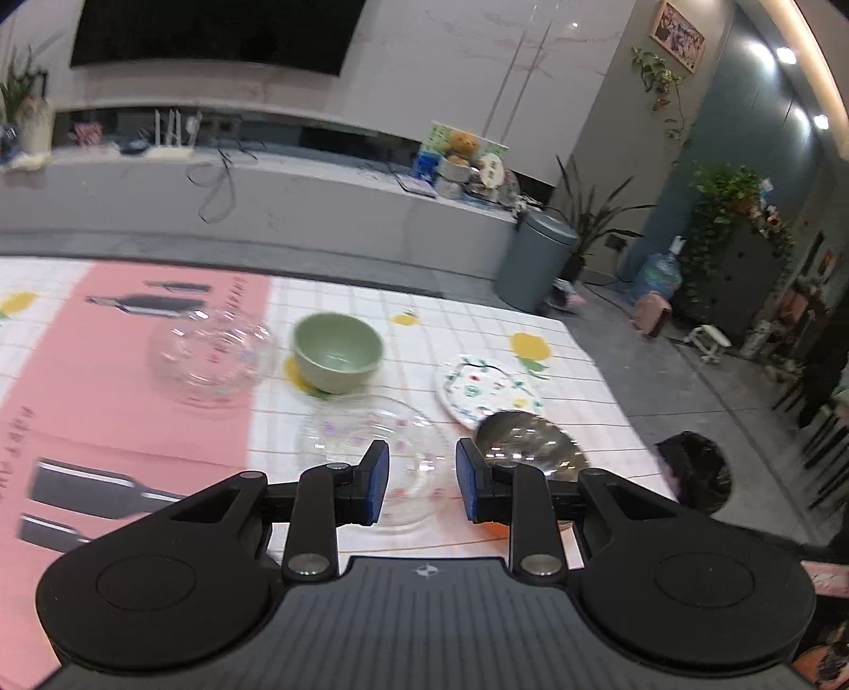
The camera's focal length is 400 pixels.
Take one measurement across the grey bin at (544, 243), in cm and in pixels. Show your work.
Physical size ≈ 23.4 cm
Edges: (509, 248), (557, 275)
Size in pixels = √((557 − 509)² + (275 − 248)²) = 55 px
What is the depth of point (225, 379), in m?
0.366
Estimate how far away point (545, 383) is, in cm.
55.0
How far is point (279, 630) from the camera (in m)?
0.043
